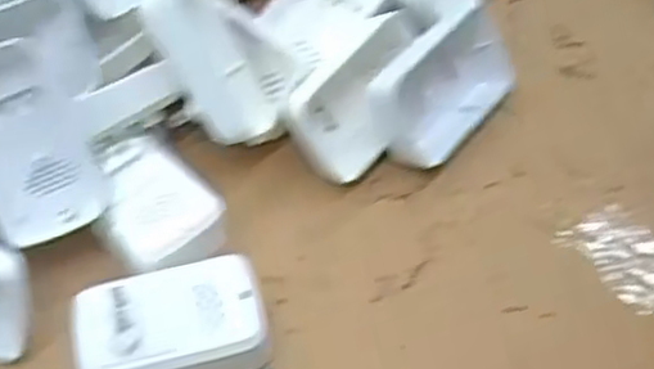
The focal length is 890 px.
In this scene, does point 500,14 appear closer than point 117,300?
No

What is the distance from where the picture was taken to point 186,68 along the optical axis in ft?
1.540

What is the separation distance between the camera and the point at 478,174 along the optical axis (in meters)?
0.510

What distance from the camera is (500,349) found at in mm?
446

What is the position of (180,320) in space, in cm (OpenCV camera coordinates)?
(-7.0, 6.5, 42.0)

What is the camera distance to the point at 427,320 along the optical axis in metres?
0.456

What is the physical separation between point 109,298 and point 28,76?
125 millimetres

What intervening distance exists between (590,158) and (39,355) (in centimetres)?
32.0

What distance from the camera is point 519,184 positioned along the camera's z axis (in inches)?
19.84

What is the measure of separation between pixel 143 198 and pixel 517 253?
20.0 cm

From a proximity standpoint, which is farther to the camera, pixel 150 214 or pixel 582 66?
pixel 582 66

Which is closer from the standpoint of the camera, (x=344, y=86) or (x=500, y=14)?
(x=344, y=86)

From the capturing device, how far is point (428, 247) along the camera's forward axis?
0.481 metres

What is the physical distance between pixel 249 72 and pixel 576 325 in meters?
0.228

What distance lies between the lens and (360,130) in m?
0.511

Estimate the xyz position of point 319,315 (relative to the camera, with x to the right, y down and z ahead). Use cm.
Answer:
(-0.4, 6.8, 45.7)

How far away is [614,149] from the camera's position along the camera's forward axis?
521 mm

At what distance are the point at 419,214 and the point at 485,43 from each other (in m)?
0.118

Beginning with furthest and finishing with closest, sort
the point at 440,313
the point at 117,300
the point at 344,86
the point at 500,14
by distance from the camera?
the point at 500,14 → the point at 344,86 → the point at 440,313 → the point at 117,300

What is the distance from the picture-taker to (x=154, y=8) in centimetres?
45.9

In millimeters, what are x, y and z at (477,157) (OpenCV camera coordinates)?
(86, -15, 514)

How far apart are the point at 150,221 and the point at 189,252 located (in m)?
0.026

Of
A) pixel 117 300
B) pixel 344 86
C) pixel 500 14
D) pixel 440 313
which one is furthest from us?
pixel 500 14
